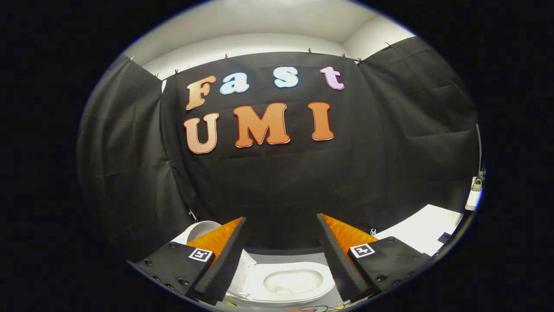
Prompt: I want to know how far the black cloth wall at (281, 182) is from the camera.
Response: Somewhere near 1.003 metres.

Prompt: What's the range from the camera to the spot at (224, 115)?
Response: 0.975 metres from the camera.

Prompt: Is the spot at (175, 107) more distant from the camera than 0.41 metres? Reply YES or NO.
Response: YES

